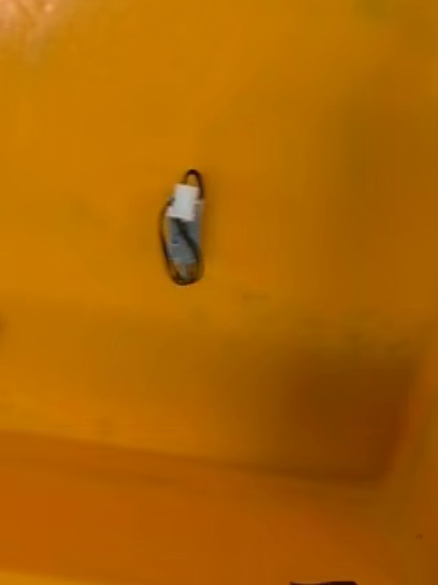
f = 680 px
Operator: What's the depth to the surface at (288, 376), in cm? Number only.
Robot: 25.1
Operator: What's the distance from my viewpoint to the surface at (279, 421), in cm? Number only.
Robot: 25.7
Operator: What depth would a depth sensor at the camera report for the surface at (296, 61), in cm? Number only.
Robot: 21.1
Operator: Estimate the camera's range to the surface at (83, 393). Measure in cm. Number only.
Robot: 24.6
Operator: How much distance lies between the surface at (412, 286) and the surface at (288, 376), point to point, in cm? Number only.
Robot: 5.3
